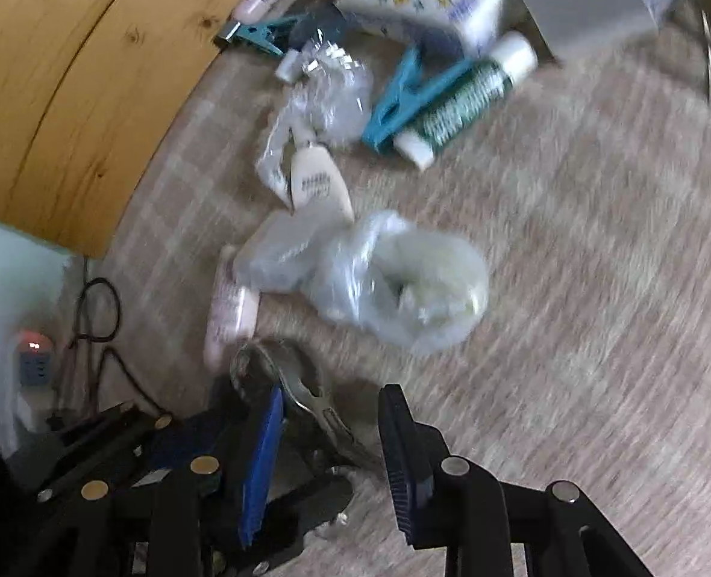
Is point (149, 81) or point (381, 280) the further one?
point (149, 81)

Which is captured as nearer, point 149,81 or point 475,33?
point 475,33

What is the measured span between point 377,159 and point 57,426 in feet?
1.028

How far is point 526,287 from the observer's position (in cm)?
11.4

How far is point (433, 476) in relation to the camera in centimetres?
8.2

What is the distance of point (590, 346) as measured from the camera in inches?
3.99

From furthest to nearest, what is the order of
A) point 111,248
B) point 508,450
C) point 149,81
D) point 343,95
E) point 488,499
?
1. point 111,248
2. point 149,81
3. point 343,95
4. point 508,450
5. point 488,499

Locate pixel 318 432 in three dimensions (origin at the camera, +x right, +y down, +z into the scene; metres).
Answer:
(-0.013, 0.052, 0.126)

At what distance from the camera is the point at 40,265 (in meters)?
0.250

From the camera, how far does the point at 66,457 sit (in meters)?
0.107

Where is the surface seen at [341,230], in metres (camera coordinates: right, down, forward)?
(-0.004, -0.019, 0.119)

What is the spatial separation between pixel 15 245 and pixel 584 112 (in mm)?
396

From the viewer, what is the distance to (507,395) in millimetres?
111

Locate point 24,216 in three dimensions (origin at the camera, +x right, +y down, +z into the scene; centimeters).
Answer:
(-23.1, -5.3, 18.1)

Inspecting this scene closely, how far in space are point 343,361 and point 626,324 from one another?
0.104 m

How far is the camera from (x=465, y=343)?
121 mm

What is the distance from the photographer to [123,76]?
0.591 feet

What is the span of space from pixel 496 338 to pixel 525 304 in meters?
0.015

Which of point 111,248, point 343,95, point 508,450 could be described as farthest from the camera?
point 111,248

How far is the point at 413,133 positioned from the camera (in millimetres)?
125

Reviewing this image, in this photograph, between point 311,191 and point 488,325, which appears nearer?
point 488,325

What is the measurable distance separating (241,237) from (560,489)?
6.44 inches

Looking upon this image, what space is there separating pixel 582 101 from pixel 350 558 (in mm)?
202
